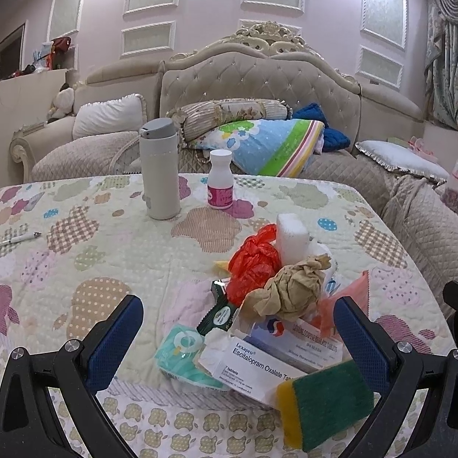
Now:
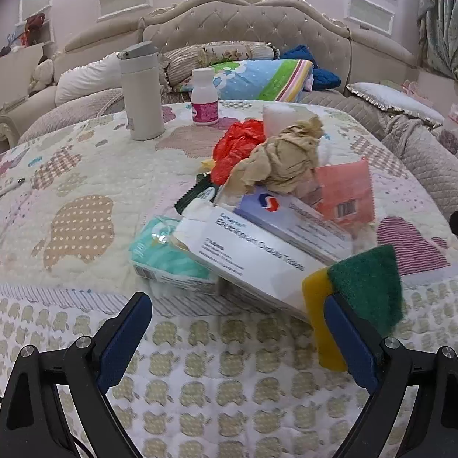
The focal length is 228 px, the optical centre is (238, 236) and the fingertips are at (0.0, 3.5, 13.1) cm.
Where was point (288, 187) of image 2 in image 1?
[293, 317]
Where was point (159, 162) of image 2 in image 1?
[175, 252]
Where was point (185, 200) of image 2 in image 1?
[206, 321]
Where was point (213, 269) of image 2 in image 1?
[229, 388]
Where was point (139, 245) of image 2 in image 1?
[164, 353]
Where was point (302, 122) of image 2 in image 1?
[312, 263]
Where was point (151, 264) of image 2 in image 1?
[175, 372]
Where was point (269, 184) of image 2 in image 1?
[277, 314]
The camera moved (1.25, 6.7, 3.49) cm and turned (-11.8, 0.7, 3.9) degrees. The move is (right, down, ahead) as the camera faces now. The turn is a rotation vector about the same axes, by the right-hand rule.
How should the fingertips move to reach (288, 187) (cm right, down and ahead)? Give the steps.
Same point in image 1: (293, 317)
Lens distortion: too large to triangulate
Depth by eye: about 17.2 cm
Right of the camera: about 3.9 cm
Down from the camera: about -3.8 cm
From the fingertips = (right, down, depth) - fingertips = (3.9, -3.8, 17.2) - (0.0, 3.5, 13.1) = (3.9, -7.3, 4.1) cm
Is that point where the fingertips would close? no
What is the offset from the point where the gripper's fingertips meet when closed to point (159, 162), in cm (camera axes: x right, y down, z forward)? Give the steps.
Same point in image 1: (175, 252)
Lens distortion: too large to triangulate
Depth by eye: about 29.5 cm
Right of the camera: about -11.1 cm
Down from the camera: about -10.5 cm
From the fingertips = (right, down, depth) - fingertips = (-11.1, -10.5, 29.5) - (0.0, 3.5, 13.1) = (-11.1, -14.0, 16.4) cm
Is that point where the fingertips would close? no
